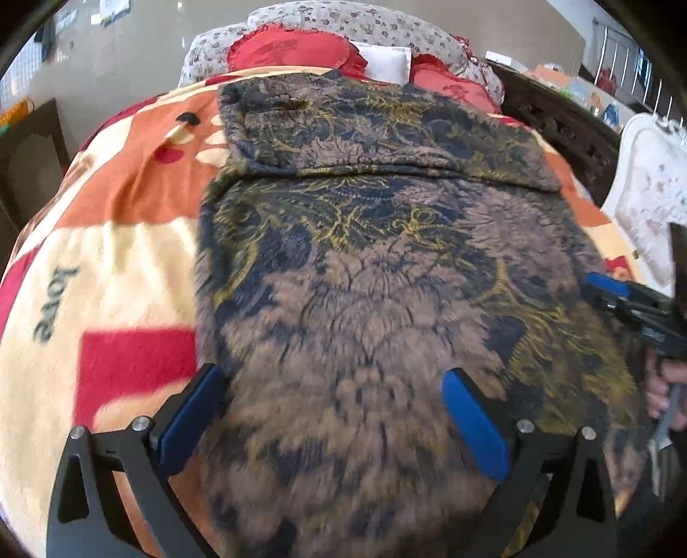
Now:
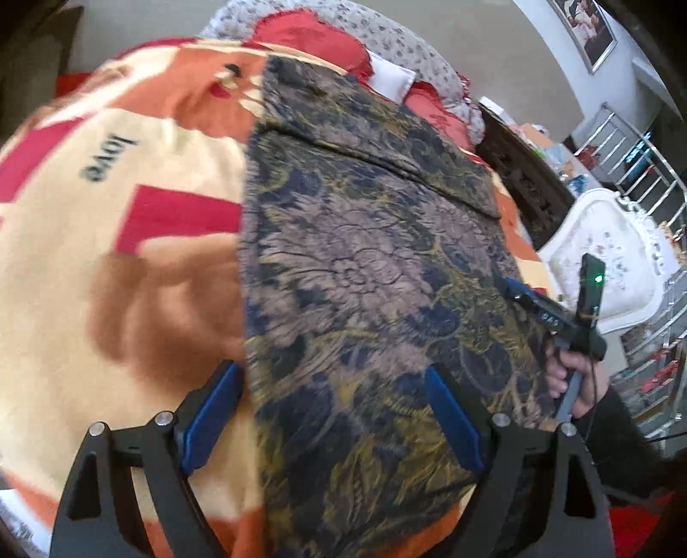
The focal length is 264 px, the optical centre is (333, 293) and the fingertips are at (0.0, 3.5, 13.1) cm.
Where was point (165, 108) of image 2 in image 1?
[104, 209]
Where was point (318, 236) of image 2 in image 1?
[308, 345]
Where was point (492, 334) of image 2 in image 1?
[586, 385]
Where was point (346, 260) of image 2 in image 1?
[357, 371]
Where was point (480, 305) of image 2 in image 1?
[571, 349]
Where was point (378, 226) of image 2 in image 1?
[409, 281]
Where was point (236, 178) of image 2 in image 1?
[189, 283]
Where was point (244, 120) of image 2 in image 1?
[200, 181]
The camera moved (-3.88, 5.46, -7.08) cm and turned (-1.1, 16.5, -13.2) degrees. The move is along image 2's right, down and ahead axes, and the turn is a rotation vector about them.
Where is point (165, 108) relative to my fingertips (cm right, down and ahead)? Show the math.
Match in image 1: (104, 209)
Lens distortion: too large to triangulate
Depth ≈ 15.5 cm
Right of the camera ≈ -15.0 cm
Down from the camera ≈ -16.5 cm
From the fingertips = (right, down, depth) − fingertips = (-15.0, -16.5, 15.5) − (0.0, 3.5, 13.1) = (-15.0, -20.0, 2.4) cm
Between the fingers? no
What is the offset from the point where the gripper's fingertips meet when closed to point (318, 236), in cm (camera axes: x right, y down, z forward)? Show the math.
Match in image 1: (308, 345)
Lens distortion: small
With the camera's turn undone = (308, 345) rotated by (1.1, -16.5, 13.2) degrees = (216, 327)
Parallax in x = 216 − 318 = -102 px
Pixels from centre = 216 − 333 = -117 px
Depth = (focal length × move right − pixels from centre × move ahead) ÷ parallax = (264 × (-3.88) − (-117) × (-7.08)) ÷ (-102) = (-1024.32 − 828.36) ÷ (-102) = -1852.68 ÷ (-102) = 18.2 cm
Right of the camera = (x − centre x) × depth ÷ focal length = (318 − 333) × 18.2 ÷ 264 = -1.0 cm
Down from the camera = (y − centre y) × depth ÷ focal length = (236 − 293) × 18.2 ÷ 264 = -3.9 cm
From the fingertips = (right, down, depth) − fingertips = (-1.0, -3.9, 18.2) − (0.0, 3.5, 13.1) = (-1.0, -7.4, 5.1) cm
Between the fingers? no
